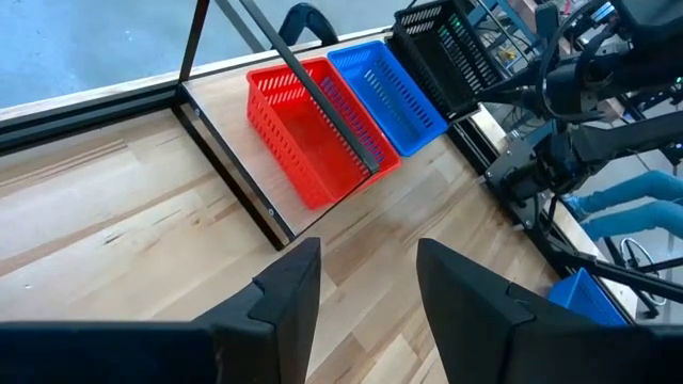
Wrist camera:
The arm's lateral step to align the jaws with the blue basket at column 401, row 110 is 7.0 centimeters to the right.
The along-axis distance from the fingertips to the blue basket at column 401, row 110 works out to 40.4 centimeters.
